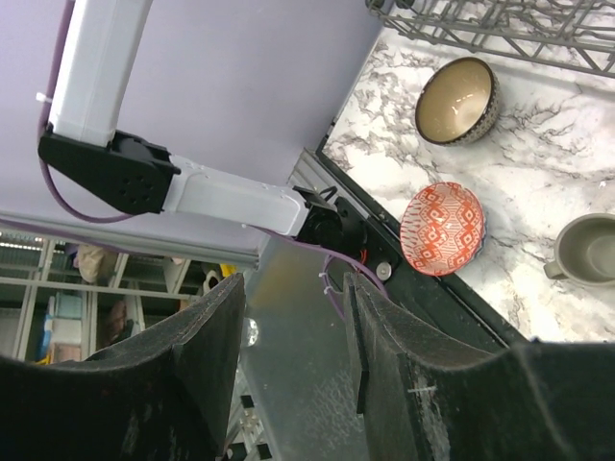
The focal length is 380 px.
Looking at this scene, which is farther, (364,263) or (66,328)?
(66,328)

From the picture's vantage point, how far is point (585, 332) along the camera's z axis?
0.37 metres

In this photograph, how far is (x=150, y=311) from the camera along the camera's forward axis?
9.234 ft

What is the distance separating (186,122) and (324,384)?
54.3 centimetres

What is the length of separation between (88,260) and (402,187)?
2233mm

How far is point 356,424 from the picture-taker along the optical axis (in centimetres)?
58.6

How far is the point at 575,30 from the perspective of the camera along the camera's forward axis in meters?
0.42

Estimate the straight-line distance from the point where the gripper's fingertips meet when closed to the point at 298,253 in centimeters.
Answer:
65.0

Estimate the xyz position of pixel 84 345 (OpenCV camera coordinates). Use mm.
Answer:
(-1329, 658, 2187)

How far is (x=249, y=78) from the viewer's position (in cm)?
70.7

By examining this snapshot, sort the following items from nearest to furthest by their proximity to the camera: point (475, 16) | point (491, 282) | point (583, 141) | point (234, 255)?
point (583, 141) → point (491, 282) → point (475, 16) → point (234, 255)

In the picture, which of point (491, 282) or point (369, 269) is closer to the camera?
point (491, 282)

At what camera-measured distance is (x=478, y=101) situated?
501 mm

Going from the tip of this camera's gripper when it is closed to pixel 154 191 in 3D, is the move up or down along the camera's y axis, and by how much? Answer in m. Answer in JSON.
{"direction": "up", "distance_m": 0.065}

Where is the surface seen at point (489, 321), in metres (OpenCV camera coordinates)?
(0.218, 0.107, 0.454)

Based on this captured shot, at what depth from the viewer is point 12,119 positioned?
1.907 feet

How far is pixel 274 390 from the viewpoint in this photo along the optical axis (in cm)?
78.4

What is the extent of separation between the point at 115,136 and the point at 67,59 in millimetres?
98

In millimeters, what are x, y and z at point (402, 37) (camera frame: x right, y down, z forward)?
(161, -344, 657)

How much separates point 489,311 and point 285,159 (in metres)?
0.54

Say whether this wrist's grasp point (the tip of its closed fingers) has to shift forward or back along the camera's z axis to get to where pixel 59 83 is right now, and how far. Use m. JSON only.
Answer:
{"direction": "forward", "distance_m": 0.191}

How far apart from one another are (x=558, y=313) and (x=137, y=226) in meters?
0.74

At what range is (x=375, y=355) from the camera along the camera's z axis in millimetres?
90

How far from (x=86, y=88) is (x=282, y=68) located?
1.455 ft

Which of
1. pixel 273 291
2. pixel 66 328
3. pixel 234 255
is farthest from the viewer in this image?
pixel 66 328

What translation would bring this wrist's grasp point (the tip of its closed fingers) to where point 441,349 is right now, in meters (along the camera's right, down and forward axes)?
(0.032, 0.003, -0.075)

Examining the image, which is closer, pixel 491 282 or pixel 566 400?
pixel 566 400
